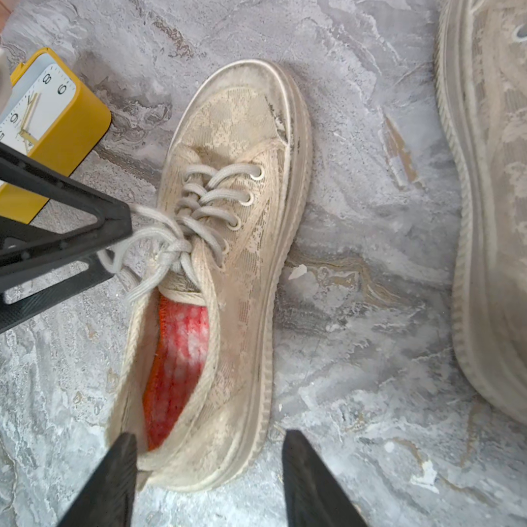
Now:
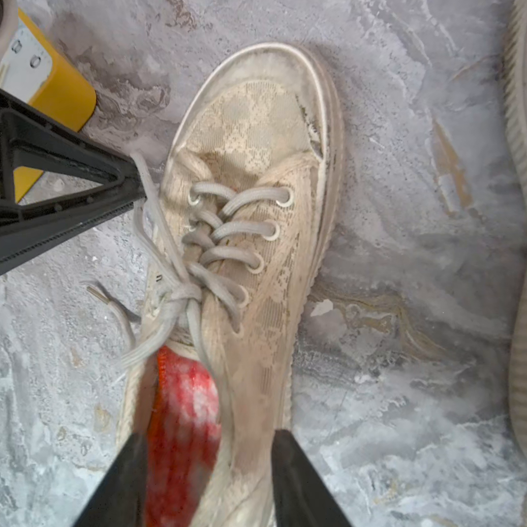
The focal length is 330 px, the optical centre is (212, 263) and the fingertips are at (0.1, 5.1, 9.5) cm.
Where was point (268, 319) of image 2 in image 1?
[245, 265]
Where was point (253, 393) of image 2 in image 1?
[233, 318]
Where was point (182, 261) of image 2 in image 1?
[176, 222]
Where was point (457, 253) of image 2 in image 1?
[406, 218]
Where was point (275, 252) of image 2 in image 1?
[250, 214]
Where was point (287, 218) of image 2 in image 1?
[259, 188]
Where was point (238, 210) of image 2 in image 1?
[220, 182]
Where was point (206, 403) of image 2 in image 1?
[198, 344]
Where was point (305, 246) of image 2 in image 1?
[275, 210]
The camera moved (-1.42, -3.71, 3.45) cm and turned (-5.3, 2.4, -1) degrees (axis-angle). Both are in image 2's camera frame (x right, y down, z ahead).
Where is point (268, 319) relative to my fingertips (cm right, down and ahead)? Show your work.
Same point in image 1: (245, 265)
Lens distortion: small
With the camera's turn undone = (245, 265) rotated by (5.3, -2.4, 1) degrees = (231, 235)
Parallax in y = 235 - 319 = -84 px
Pixels from centre = 235 - 263 = -28 px
Depth = (focal length * move down - pixels from centre * move ahead) / parallax = (330 * (-3.71) - (-28) * 3.45) / (-84) = (-1224.3 - (-96.6)) / (-84) = -1127.7 / (-84) = 13.4 cm
Right of the camera ≈ 2.3 cm
Down from the camera ≈ 2.1 cm
Offset = (right, down, depth) - fingertips = (2.3, 2.1, 13.4) - (0.1, 5.1, 9.5) = (2.2, -3.0, 3.9) cm
Between the fingers? no
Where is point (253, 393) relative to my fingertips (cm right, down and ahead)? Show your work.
Same point in image 1: (233, 318)
Lens distortion: small
With the camera's turn undone = (233, 318) rotated by (5.3, -2.4, 1) degrees = (218, 287)
Parallax in y = 287 - 393 = -106 px
Pixels from centre = 287 - 263 = 24 px
Depth = (focal length * move down - pixels from centre * move ahead) / parallax = (330 * (-3.71) - 24 * 3.45) / (-106) = (-1224.3 - 82.8) / (-106) = -1307.1 / (-106) = 12.3 cm
Right of the camera ≈ 1.6 cm
Down from the camera ≈ 4.5 cm
Offset = (right, down, depth) - fingertips = (1.6, 4.5, 12.3) - (0.1, 5.1, 9.5) = (1.5, -0.6, 2.8) cm
Between the fingers? no
